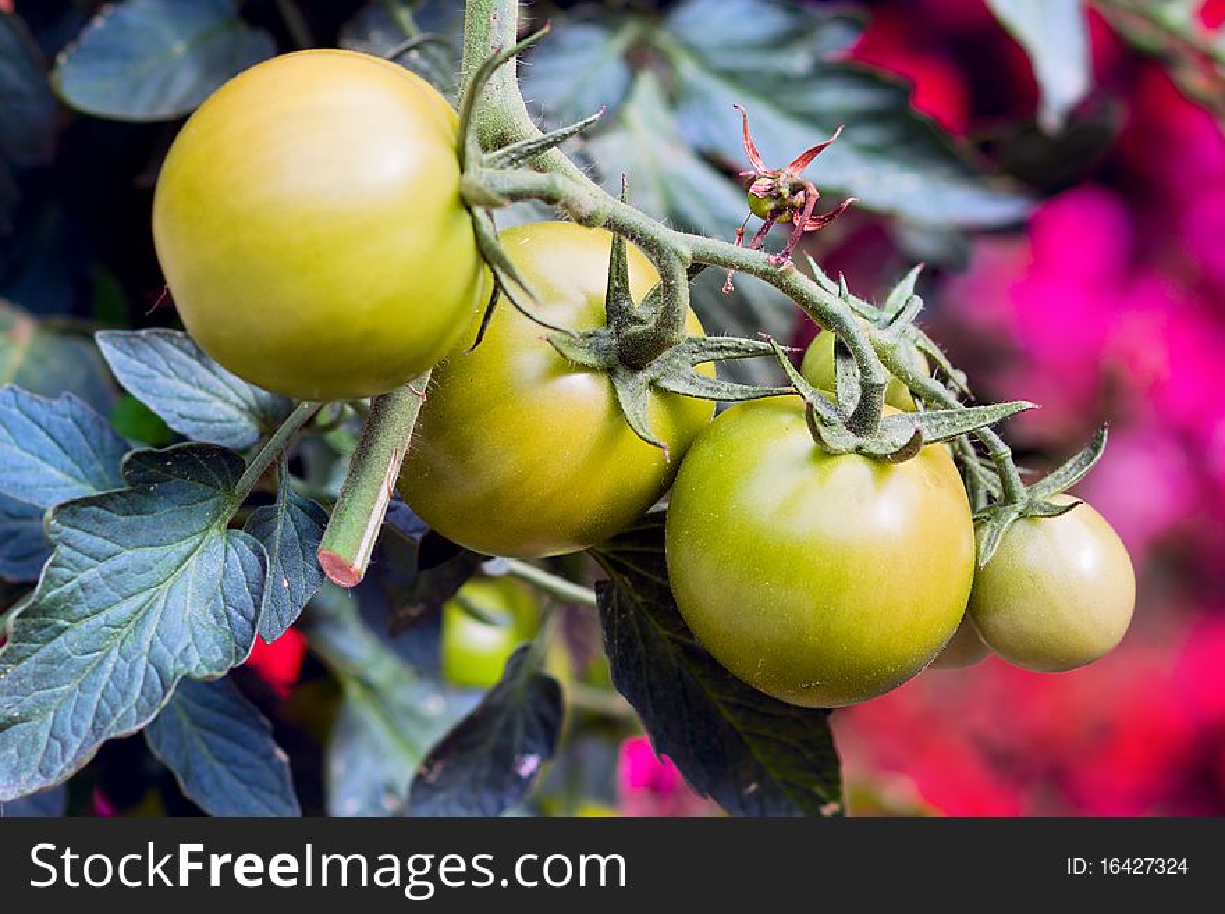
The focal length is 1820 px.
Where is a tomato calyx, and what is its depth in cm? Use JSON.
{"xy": [890, 426], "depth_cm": 35.9}
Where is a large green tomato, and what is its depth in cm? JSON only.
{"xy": [320, 226], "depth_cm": 30.8}
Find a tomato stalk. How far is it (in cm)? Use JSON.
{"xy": [370, 483], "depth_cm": 33.4}
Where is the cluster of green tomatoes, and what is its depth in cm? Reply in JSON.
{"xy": [550, 440], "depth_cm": 35.6}
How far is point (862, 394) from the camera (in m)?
0.353
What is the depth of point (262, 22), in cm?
56.6
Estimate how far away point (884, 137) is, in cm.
60.1
